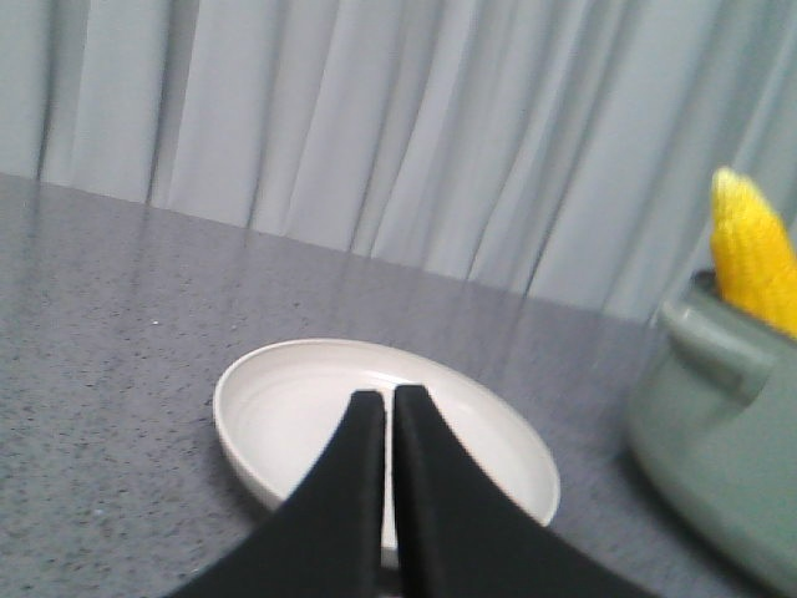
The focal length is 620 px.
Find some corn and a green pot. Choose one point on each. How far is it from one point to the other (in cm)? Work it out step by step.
Corn: pixel (751, 248), depth ≈ 37.5 cm
Green pot: pixel (712, 410), depth ≈ 35.9 cm
Offset across the image ≈ 9.9 cm
Depth offset = 37.5 - 35.9 = 1.6 cm
Total distance = sqrt(offset across the image^2 + depth offset^2) = sqrt(9.9^2 + 1.6^2) = 10.0 cm
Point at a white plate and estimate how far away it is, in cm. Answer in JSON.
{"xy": [280, 399], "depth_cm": 37.8}
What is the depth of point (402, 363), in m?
0.442
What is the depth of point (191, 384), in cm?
38.9
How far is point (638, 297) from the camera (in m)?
0.846
